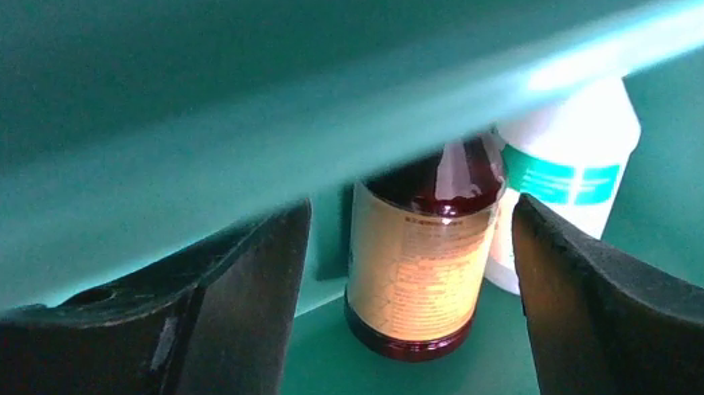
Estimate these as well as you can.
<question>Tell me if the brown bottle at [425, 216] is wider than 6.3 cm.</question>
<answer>No.</answer>
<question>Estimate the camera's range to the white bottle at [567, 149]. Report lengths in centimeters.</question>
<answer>15.6 cm.</answer>
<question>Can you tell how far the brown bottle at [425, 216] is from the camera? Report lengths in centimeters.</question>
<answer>14.0 cm.</answer>
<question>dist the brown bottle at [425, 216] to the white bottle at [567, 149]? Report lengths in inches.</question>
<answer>1.9 in.</answer>
